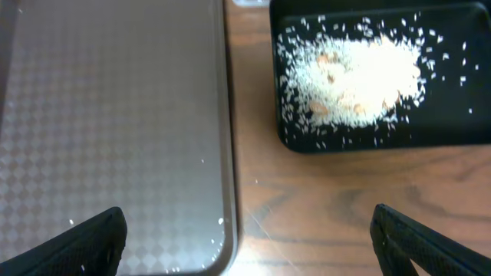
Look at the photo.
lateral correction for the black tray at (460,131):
right
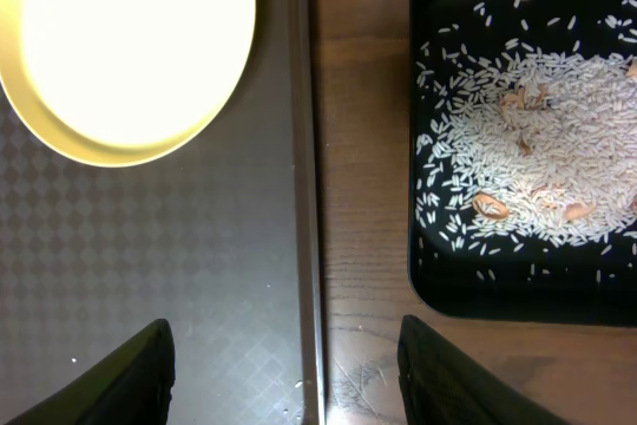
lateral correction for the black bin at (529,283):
right
